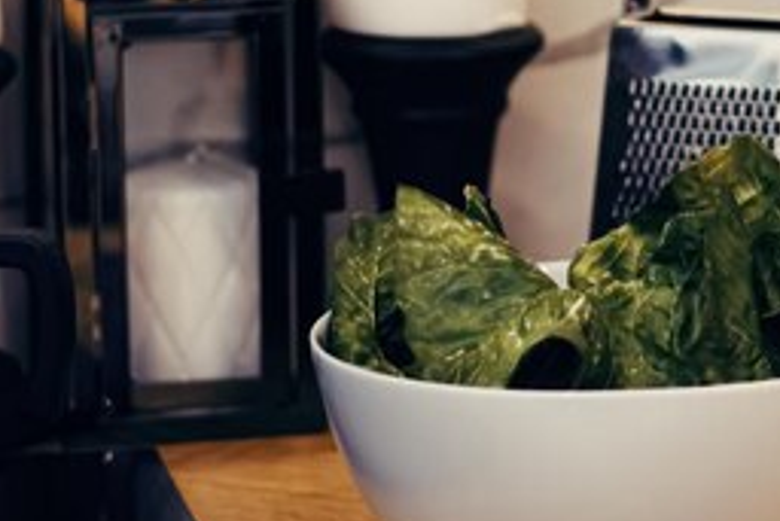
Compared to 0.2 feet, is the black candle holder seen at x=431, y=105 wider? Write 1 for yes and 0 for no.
1
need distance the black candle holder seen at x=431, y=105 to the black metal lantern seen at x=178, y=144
approx. 0.4 feet
